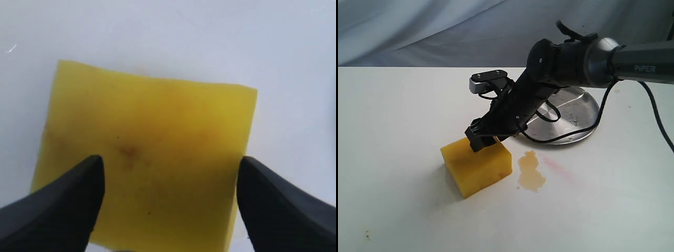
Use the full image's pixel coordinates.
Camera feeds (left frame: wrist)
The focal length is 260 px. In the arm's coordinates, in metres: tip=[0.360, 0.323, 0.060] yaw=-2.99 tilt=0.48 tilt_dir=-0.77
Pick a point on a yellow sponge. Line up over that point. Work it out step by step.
Yellow sponge: pixel (152, 121)
Going straight down, the gripper lands at: (176, 183)
Error right in the image ≈ -0.013 m
Error up in the image ≈ 0.031 m
Image right, in the arm's axes = (cos(yaw), sin(yaw)) = (cos(-2.99), sin(-2.99)) = (-0.989, -0.151)
Image up, in the arm's axes = (-sin(yaw), cos(yaw)) = (0.151, -0.989)
Move = error right · image right + error up · image up = -0.013 · (-0.989, -0.151) + 0.031 · (0.151, -0.989) = (0.018, -0.029) m
Target = tip + move = (0.360, 0.323) + (0.018, -0.029) = (0.378, 0.294) m
Length of the move = √(0.018² + (-0.029)²) = 0.034 m
Lined up before the move (within 0.02 m)? 0.034 ≥ 0.02, so no
